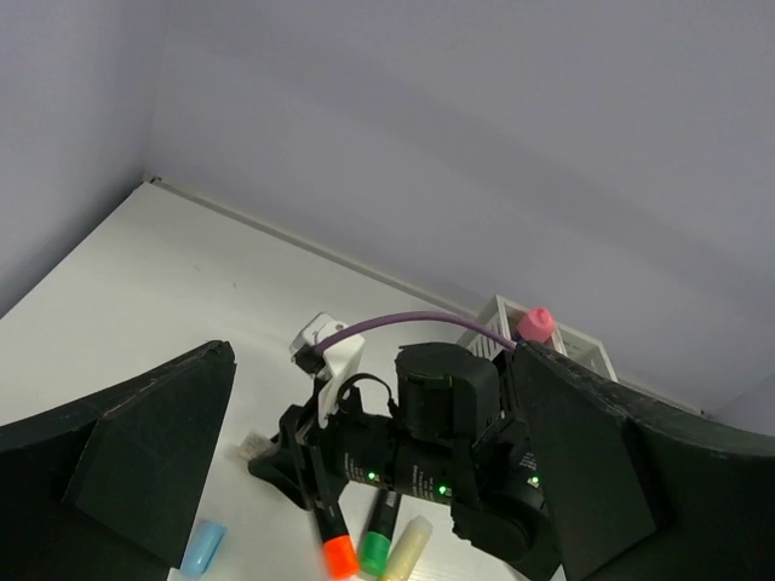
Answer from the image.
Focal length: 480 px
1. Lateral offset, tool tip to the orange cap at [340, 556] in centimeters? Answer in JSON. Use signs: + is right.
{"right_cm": -4.0}
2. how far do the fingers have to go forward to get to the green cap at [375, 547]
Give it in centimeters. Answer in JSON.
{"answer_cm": 1.6}
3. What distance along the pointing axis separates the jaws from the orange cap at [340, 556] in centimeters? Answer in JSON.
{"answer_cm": 0.5}
